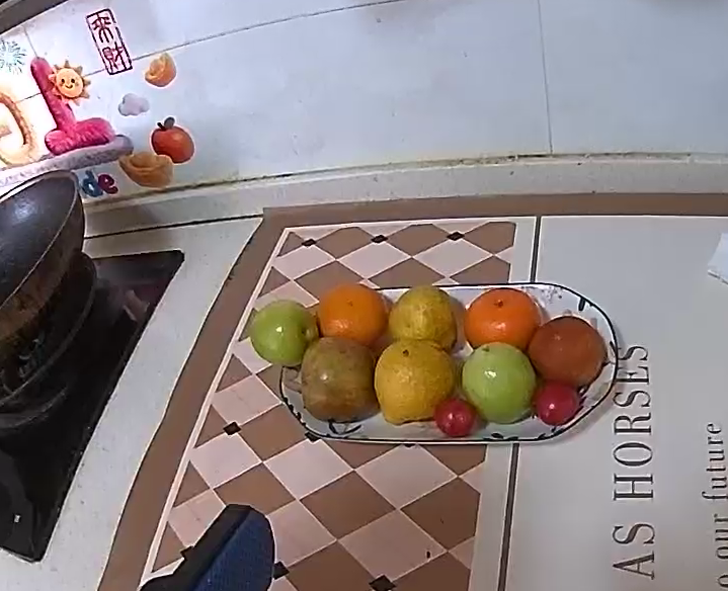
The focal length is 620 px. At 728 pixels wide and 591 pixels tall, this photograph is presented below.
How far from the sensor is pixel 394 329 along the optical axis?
49.9cm

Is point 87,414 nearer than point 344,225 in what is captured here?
Yes

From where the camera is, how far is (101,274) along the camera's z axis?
77.7 cm

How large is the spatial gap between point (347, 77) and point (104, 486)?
1.499 feet

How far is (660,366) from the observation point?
0.453m

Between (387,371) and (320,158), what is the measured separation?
0.329 meters

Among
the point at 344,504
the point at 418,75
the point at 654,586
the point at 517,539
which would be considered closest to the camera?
the point at 654,586

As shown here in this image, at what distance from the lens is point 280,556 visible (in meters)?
0.438

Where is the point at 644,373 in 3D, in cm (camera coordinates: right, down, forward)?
(21.9, 6.2, 45.4)

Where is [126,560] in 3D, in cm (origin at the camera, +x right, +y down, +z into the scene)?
(-21.4, 21.4, 47.2)

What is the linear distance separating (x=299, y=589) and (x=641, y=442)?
0.274 m

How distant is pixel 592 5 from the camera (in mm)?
487

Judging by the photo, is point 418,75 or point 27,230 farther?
point 27,230

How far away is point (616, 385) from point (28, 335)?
0.549 meters

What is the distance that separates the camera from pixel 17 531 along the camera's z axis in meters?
0.521

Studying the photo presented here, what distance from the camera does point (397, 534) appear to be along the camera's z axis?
42.5 centimetres

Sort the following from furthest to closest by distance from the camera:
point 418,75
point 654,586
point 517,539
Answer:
point 418,75 > point 517,539 > point 654,586

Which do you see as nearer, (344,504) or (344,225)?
(344,504)

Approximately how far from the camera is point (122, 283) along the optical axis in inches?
29.35

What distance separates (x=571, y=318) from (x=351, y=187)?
1.098 ft

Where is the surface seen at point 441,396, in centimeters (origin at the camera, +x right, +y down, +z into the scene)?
(5.6, 7.3, 44.6)

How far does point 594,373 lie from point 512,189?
27.4 cm

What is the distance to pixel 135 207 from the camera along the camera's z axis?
31.90 inches
